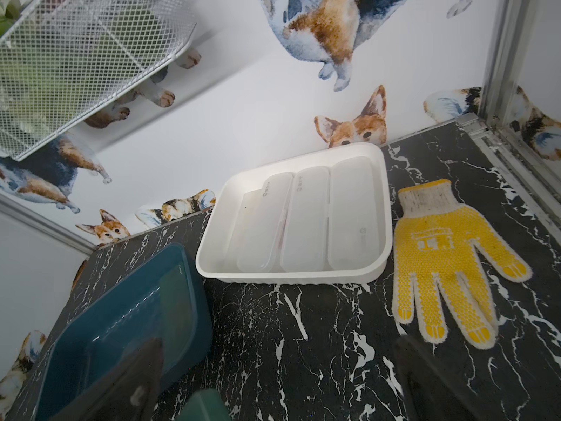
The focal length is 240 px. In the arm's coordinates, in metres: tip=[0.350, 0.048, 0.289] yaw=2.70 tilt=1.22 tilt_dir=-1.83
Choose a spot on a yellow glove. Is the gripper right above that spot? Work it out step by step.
Yellow glove: at (444, 255)
Where the gripper would land: (380, 406)
Gap right in the image ~ 0.129 m
Gap up in the image ~ 0.156 m
Image right, in the arm's axes = (cos(yaw), sin(yaw)) = (cos(2.70), sin(2.70)) = (-0.904, 0.427)
Image up, in the arm's axes = (-sin(yaw), cos(yaw)) = (-0.427, -0.904)
Move = gap right * image right + gap up * image up = 0.129 * (-0.904, 0.427) + 0.156 * (-0.427, -0.904) = (-0.183, -0.086) m
New position = tip + move = (0.350, 0.048) + (-0.183, -0.086) = (0.167, -0.038) m
Distance to move = sqrt((-0.183)**2 + (-0.086)**2) = 0.202 m
Lined up (within 0.02 m)? 0.202 >= 0.02, so no
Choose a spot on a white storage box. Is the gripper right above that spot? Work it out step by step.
White storage box: at (291, 279)
Where the gripper would land: (380, 406)
Gap right in the image ~ -0.084 m
Gap up in the image ~ 0.141 m
Image right, in the arm's axes = (cos(yaw), sin(yaw)) = (cos(2.70), sin(2.70)) = (-0.904, 0.427)
Image up, in the arm's axes = (-sin(yaw), cos(yaw)) = (-0.427, -0.904)
Move = gap right * image right + gap up * image up = -0.084 * (-0.904, 0.427) + 0.141 * (-0.427, -0.904) = (0.016, -0.163) m
New position = tip + move = (0.350, 0.048) + (0.016, -0.163) = (0.366, -0.115) m
Distance to move = sqrt(0.016**2 + (-0.163)**2) = 0.164 m
Lined up (within 0.02 m)? 0.164 >= 0.02, so no
